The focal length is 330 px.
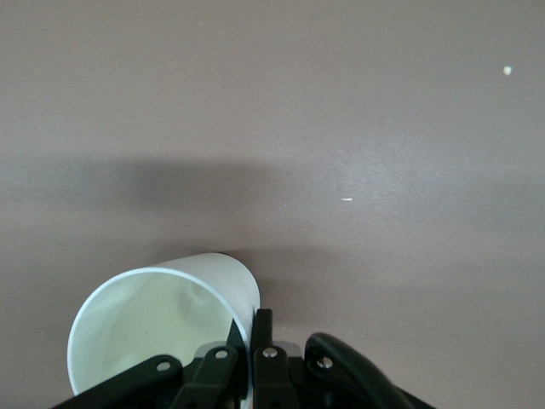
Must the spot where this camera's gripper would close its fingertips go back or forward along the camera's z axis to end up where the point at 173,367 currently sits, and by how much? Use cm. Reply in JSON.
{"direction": "back", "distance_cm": 5.5}

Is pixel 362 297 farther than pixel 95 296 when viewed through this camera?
Yes

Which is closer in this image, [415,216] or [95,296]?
[95,296]

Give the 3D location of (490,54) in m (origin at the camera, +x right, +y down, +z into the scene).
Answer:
(0.133, -0.093, 0.201)

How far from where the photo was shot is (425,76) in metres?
0.202

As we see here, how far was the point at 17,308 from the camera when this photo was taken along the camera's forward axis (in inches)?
8.44

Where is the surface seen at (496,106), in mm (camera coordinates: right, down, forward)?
(138, -61, 203)

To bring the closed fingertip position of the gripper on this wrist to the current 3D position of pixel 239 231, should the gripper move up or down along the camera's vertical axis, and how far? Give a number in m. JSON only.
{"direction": "up", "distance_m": 0.044}

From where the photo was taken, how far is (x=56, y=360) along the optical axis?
216 mm

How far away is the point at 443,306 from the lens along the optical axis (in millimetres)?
211

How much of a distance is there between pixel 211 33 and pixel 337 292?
0.181 metres

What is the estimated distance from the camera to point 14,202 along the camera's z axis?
0.690ft

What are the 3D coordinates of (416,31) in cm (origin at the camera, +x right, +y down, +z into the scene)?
(8.7, -10.7, 20.0)

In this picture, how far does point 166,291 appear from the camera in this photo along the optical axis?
197 millimetres

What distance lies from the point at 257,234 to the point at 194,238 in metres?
0.040

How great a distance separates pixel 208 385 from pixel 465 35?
0.764ft

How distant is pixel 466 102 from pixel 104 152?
0.229m

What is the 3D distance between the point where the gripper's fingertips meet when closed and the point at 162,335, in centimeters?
5.8

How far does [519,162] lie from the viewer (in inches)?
8.05

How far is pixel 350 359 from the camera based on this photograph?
11.1 centimetres

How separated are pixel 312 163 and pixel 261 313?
98 millimetres

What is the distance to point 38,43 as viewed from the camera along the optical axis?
0.670ft

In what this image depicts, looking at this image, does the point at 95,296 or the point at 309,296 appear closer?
the point at 95,296

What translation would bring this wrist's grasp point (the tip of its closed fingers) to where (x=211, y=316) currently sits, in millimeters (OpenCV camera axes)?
(-29, 11, 46)

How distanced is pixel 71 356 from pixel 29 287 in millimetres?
109
